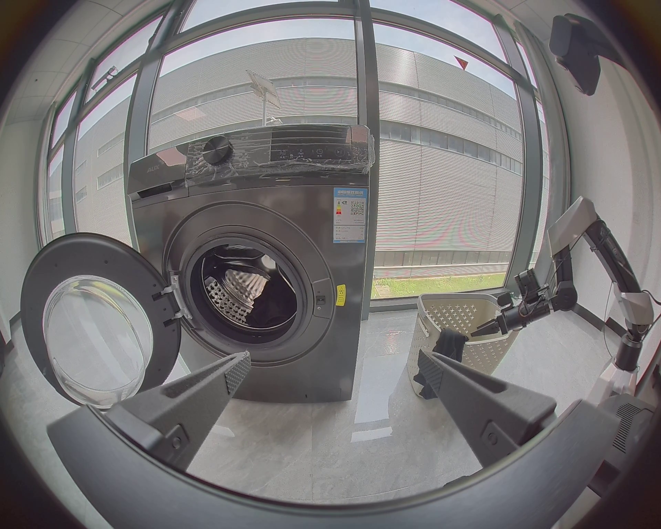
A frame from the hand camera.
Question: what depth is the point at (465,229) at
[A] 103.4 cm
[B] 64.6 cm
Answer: A

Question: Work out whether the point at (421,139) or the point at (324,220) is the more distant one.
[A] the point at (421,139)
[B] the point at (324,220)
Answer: A

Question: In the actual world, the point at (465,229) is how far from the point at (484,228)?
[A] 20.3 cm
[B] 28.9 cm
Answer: A

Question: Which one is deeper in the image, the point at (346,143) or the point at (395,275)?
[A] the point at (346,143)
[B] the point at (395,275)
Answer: B

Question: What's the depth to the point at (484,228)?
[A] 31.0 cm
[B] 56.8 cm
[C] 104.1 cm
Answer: C

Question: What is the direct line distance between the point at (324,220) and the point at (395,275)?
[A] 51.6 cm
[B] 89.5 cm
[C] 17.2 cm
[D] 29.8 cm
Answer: B

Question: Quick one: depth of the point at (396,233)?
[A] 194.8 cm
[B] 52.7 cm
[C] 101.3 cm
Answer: C

